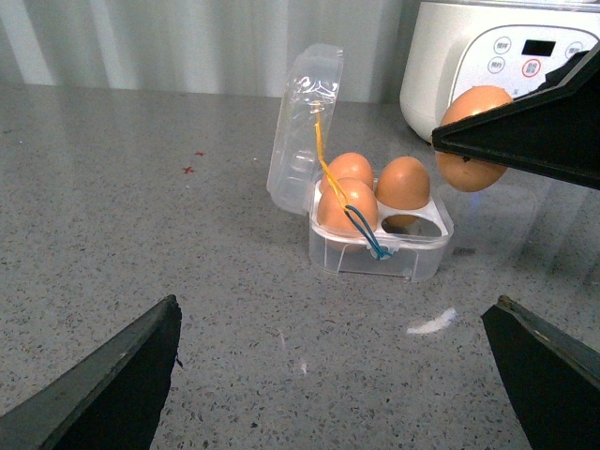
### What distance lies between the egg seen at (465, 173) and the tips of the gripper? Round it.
~14 centimeters.

